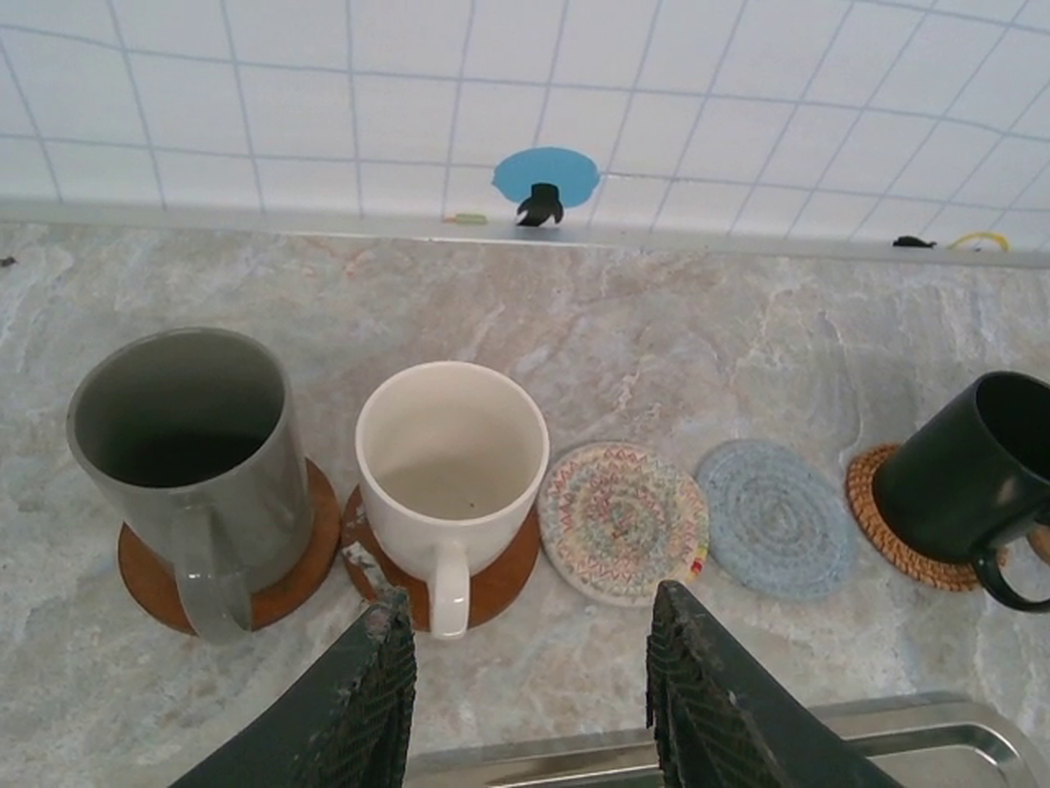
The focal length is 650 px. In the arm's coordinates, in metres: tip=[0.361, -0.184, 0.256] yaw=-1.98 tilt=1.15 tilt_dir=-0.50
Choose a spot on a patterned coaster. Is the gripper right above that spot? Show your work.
Patterned coaster: at (620, 516)
Spot straight below the gripper: below the picture
Offset right in the picture ≈ 0.100 m
Offset up in the picture ≈ 0.147 m
Picture right, in the arm's axes = (cos(yaw), sin(yaw)) = (cos(-1.98), sin(-1.98)) = (-0.398, -0.917)
Picture up, in the arm's axes = (-sin(yaw), cos(yaw)) = (0.917, -0.398)
Move = offset right × picture right + offset up × picture up = 0.100 × (-0.398, -0.917) + 0.147 × (0.917, -0.398) = (0.095, -0.150) m
Goal = tip + move = (0.361, -0.184) + (0.095, -0.150) = (0.456, -0.334) m
Length of the move = √(0.095² + (-0.150)²) = 0.178 m
Lined up (within 0.02 m)? 0.178 ≥ 0.02, so no
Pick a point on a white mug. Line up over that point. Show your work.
White mug: at (450, 439)
Spot straight below the gripper: below the picture
Offset right in the picture ≈ -0.007 m
Offset up in the picture ≈ 0.152 m
Picture right, in the arm's axes = (cos(yaw), sin(yaw)) = (cos(-1.98), sin(-1.98)) = (-0.398, -0.917)
Picture up, in the arm's axes = (-sin(yaw), cos(yaw)) = (0.917, -0.398)
Move = offset right × picture right + offset up × picture up = -0.007 × (-0.398, -0.917) + 0.152 × (0.917, -0.398) = (0.142, -0.054) m
Goal = tip + move = (0.361, -0.184) + (0.142, -0.054) = (0.503, -0.238) m
Length of the move = √(0.142² + (-0.054)²) = 0.152 m
Lined up to begin with (within 0.02 m)? 0.152 ≥ 0.02, so no
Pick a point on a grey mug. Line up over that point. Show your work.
Grey mug: at (181, 426)
Spot straight below the gripper: below the picture
Offset right in the picture ≈ -0.133 m
Offset up in the picture ≈ 0.142 m
Picture right, in the arm's axes = (cos(yaw), sin(yaw)) = (cos(-1.98), sin(-1.98)) = (-0.398, -0.917)
Picture up, in the arm's axes = (-sin(yaw), cos(yaw)) = (0.917, -0.398)
Move = offset right × picture right + offset up × picture up = -0.133 × (-0.398, -0.917) + 0.142 × (0.917, -0.398) = (0.183, 0.065) m
Goal = tip + move = (0.361, -0.184) + (0.183, 0.065) = (0.544, -0.119) m
Length of the move = √(0.183² + 0.065²) = 0.194 m
Lined up to begin with (within 0.02 m)? 0.194 ≥ 0.02, so no
